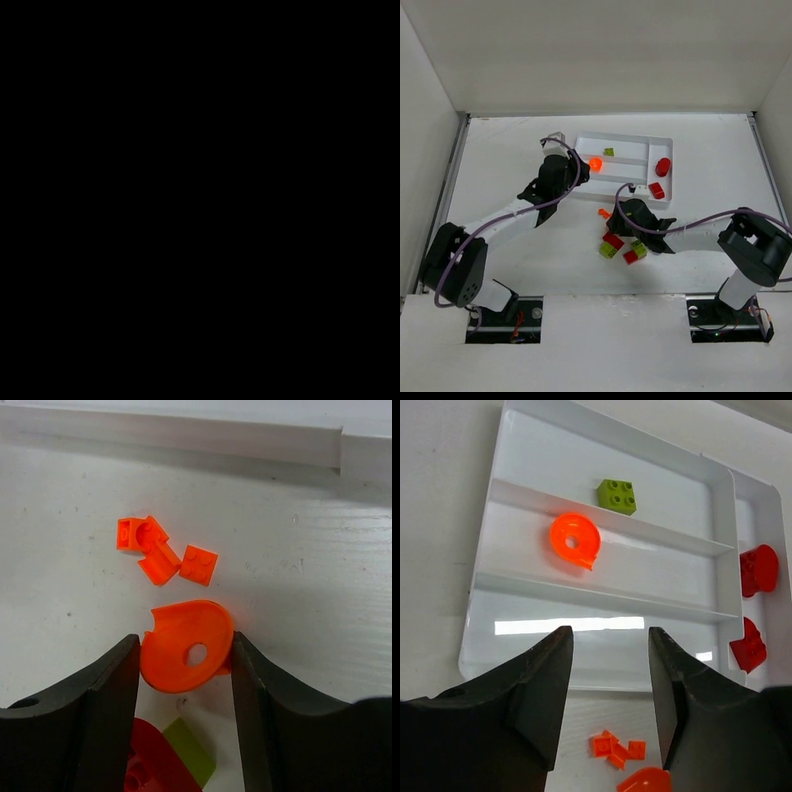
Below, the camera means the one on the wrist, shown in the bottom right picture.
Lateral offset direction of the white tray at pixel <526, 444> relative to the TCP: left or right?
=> left
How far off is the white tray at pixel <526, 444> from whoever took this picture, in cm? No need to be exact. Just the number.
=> 31
